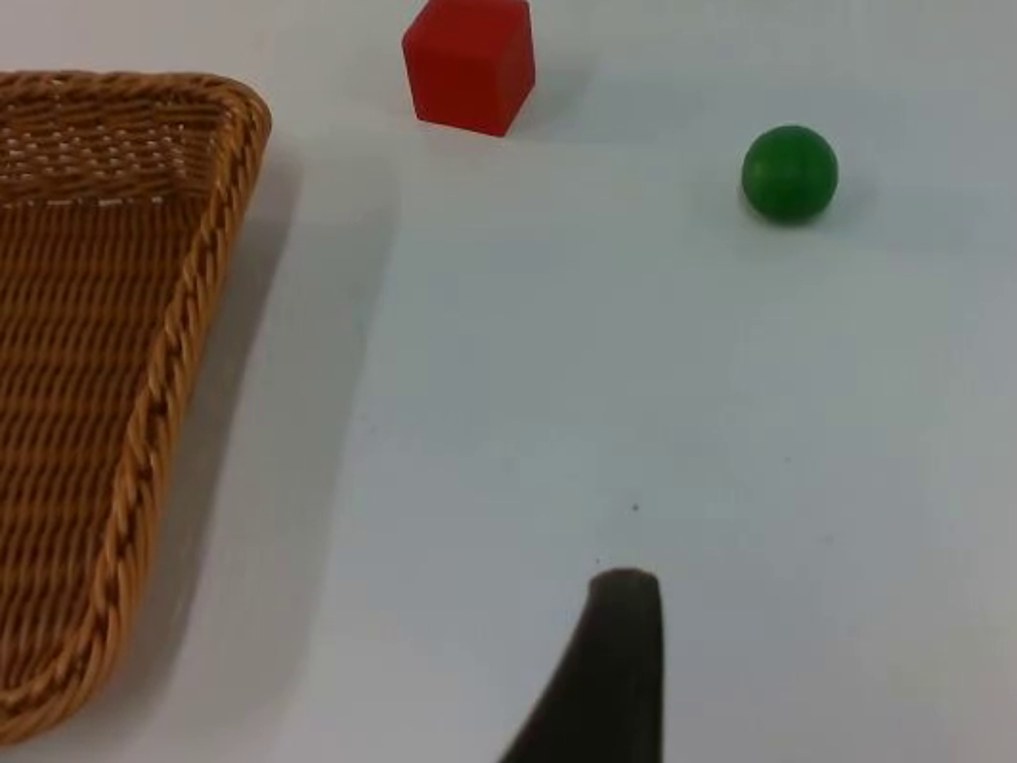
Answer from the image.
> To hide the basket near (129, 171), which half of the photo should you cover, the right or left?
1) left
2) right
1
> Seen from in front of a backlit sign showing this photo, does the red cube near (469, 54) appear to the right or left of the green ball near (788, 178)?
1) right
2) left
2
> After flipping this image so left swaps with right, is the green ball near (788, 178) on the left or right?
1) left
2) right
1
